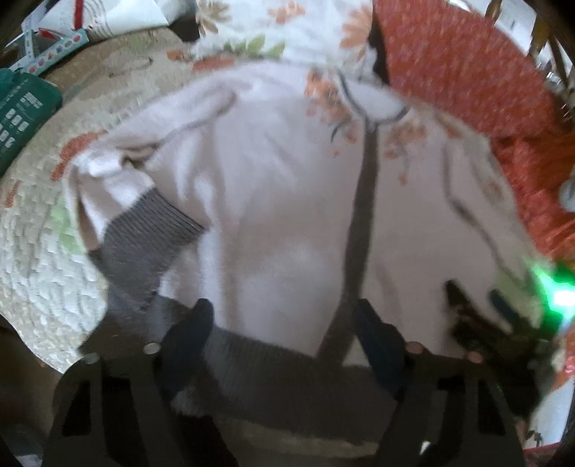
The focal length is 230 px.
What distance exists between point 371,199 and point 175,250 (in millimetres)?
188

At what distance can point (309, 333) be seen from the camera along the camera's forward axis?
0.144 metres

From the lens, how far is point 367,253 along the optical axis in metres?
0.186

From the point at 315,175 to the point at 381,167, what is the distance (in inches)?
3.60

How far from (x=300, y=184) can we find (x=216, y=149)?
9.9 centimetres

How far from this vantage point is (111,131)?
8.25 inches

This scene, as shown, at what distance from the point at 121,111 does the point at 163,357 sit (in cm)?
35.2

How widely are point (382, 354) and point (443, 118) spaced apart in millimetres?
618

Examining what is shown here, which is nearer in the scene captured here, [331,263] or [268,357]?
[268,357]

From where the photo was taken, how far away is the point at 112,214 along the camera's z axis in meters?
0.151

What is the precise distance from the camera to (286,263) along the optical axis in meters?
0.169

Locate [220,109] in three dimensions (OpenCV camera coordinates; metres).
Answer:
(-0.090, -0.170, 0.268)

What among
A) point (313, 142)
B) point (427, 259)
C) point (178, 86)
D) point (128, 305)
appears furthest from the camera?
point (178, 86)

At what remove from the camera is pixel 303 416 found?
0.112 metres

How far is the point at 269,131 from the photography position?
257mm

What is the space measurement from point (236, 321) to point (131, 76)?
48.9 centimetres

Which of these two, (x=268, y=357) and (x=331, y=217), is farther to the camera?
(x=331, y=217)

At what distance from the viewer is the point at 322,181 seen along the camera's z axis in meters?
0.223

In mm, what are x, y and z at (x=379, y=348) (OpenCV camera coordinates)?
(36, 44, 75)

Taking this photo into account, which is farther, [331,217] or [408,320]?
[331,217]

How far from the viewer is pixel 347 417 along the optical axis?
11.4cm

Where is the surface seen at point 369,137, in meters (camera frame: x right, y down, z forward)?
(0.114, -0.135, 0.283)

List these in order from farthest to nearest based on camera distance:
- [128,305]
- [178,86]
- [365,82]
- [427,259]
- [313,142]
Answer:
[365,82]
[178,86]
[313,142]
[427,259]
[128,305]
